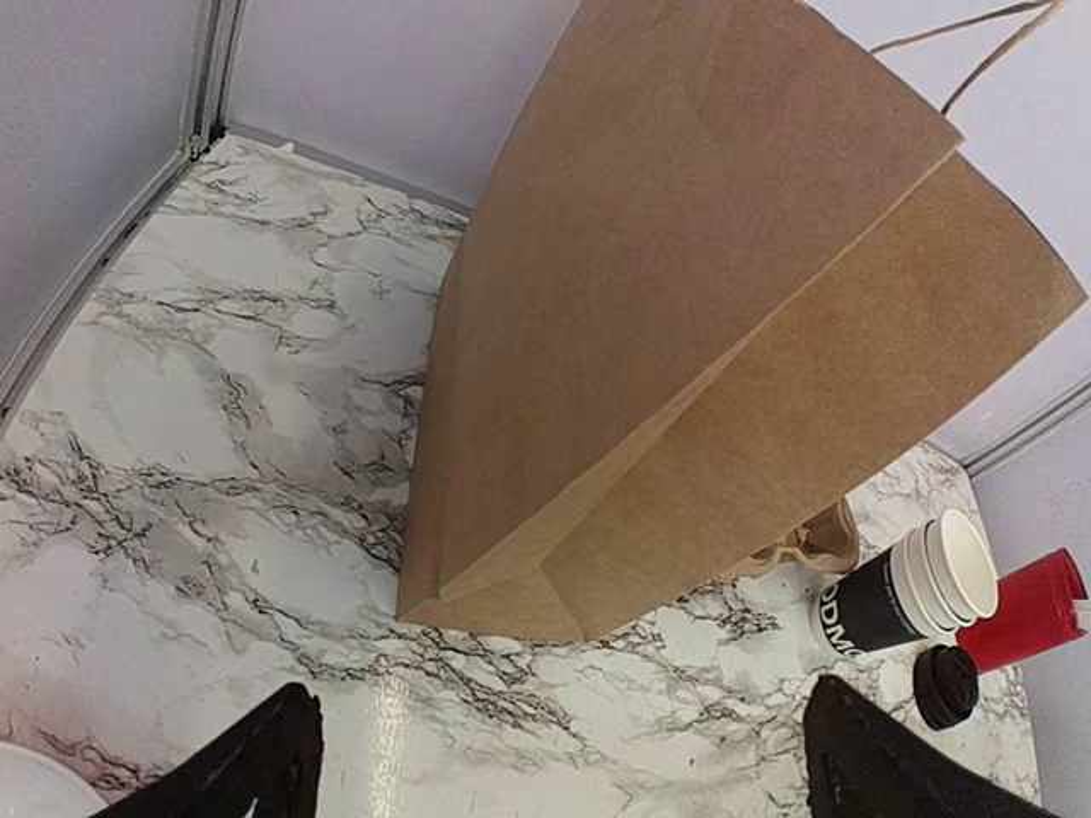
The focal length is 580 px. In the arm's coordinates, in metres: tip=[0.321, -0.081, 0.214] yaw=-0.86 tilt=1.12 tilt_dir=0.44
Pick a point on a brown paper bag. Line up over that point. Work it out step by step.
Brown paper bag: at (737, 273)
Going straight down, the gripper lands at: (363, 745)
Error right in the picture ≈ 0.022 m
Error up in the picture ≈ 0.084 m
Picture right, in the arm's axes = (cos(yaw), sin(yaw)) = (cos(-0.86), sin(-0.86)) = (0.652, -0.758)
Picture up, in the arm's axes = (-sin(yaw), cos(yaw)) = (0.758, 0.652)
Move = error right · picture right + error up · picture up = 0.022 · (0.652, -0.758) + 0.084 · (0.758, 0.652) = (0.078, 0.038) m
New position = tip + move = (0.321, -0.081) + (0.078, 0.038) = (0.399, -0.043) m
Distance to move = √(0.078² + 0.038²) = 0.087 m
Lined up before the move (within 0.02 m)? 0.087 ≥ 0.02, so no
